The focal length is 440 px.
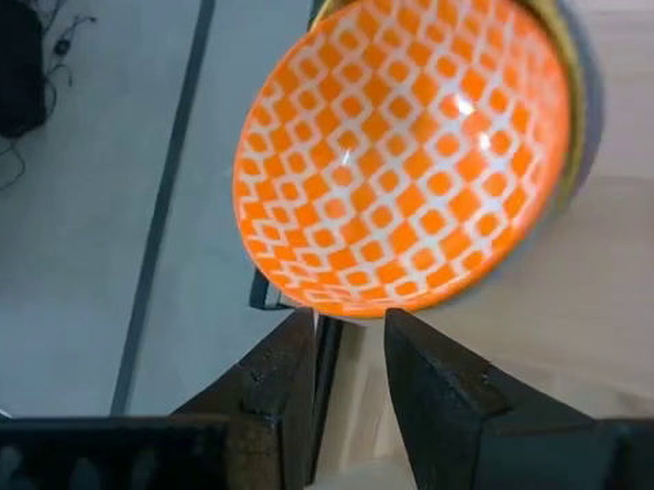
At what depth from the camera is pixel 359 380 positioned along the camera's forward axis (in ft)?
1.375

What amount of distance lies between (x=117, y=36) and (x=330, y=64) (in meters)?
2.056

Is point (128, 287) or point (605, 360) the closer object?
point (605, 360)

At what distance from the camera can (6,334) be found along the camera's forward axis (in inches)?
75.23

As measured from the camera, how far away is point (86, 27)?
193.4 centimetres

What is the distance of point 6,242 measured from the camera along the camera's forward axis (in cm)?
198.9

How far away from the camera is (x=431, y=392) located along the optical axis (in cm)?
7.6

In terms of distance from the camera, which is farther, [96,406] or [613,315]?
[96,406]

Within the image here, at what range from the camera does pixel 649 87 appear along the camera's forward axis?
0.229 m

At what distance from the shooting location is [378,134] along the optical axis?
189mm

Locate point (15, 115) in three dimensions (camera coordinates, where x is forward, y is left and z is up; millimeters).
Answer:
(1912, 1396, 583)

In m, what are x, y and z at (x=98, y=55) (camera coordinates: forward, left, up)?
(1.880, 0.996, 0.828)

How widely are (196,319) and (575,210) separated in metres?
1.405

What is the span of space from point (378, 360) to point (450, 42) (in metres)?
0.311

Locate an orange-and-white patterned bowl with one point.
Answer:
(408,150)

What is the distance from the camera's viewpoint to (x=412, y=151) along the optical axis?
0.182 meters

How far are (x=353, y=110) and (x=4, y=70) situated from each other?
2.289m

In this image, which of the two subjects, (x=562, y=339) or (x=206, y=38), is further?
(x=206, y=38)
